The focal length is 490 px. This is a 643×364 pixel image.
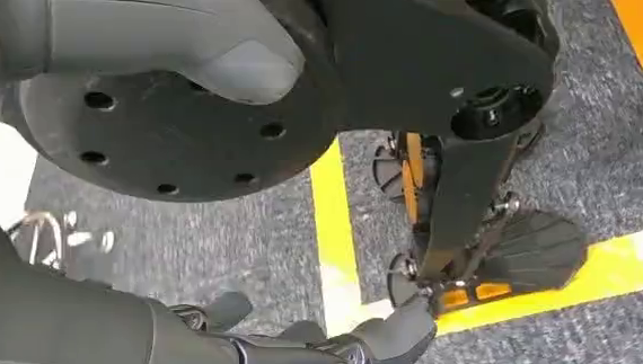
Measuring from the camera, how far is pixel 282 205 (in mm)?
914

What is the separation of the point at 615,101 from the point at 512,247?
0.239m

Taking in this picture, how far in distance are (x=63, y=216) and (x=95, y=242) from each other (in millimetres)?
179

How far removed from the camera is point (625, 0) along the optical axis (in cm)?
70.5

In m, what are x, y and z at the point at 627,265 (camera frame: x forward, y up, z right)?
(0.585, -0.099, 0.362)

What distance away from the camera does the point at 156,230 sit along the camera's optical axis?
3.484 feet

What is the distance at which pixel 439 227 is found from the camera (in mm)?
454

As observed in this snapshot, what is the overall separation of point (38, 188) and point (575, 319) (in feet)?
4.514

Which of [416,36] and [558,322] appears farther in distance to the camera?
[558,322]

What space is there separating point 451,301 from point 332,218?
268 millimetres

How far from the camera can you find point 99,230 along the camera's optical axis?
116.2cm

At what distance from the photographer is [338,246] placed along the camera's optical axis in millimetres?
824

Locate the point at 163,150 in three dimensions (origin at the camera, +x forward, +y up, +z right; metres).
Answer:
(0.186, 0.012, -0.061)

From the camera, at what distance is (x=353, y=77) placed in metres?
0.234

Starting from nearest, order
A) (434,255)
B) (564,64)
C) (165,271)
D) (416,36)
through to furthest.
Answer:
(416,36)
(434,255)
(564,64)
(165,271)

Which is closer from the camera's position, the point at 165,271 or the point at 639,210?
the point at 639,210

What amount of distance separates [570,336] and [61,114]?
611 millimetres

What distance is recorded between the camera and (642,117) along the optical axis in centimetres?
63.7

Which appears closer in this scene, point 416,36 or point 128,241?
point 416,36

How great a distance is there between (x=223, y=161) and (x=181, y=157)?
0.056ft

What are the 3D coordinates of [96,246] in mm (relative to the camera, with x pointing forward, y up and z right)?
(1146, -155, -542)

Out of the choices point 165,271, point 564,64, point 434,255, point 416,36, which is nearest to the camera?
point 416,36

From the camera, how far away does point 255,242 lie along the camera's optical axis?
0.914m
